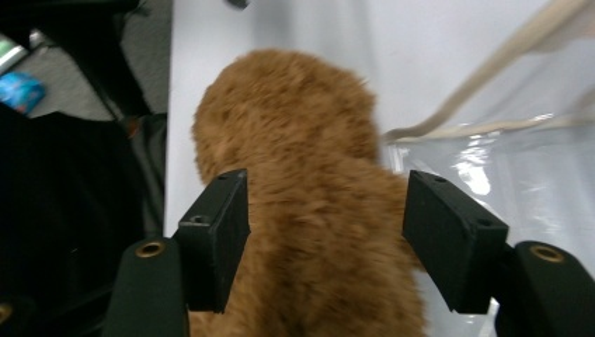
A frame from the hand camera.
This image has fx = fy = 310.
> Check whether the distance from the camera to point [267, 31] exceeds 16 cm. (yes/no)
Yes.
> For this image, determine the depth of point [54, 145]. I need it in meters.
About 0.343 m from the camera.
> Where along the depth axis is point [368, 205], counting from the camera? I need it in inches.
I'd estimate 6.0 in.
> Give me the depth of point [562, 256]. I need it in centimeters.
Maybe 6.5 cm.
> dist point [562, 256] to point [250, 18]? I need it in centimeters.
I'd say 35.3 cm.
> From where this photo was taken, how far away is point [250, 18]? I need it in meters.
Maybe 0.344 m.
